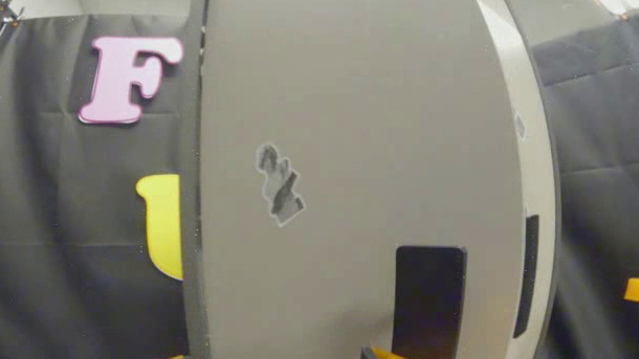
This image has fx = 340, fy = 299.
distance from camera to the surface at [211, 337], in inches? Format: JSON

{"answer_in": 10.9}

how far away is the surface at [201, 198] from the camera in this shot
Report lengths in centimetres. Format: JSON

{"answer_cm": 29.5}

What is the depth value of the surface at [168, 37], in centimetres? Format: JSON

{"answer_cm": 90.2}

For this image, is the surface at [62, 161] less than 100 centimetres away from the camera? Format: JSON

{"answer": true}

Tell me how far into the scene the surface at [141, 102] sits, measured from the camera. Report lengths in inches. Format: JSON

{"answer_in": 32.4}

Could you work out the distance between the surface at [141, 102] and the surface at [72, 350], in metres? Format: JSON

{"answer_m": 0.788}

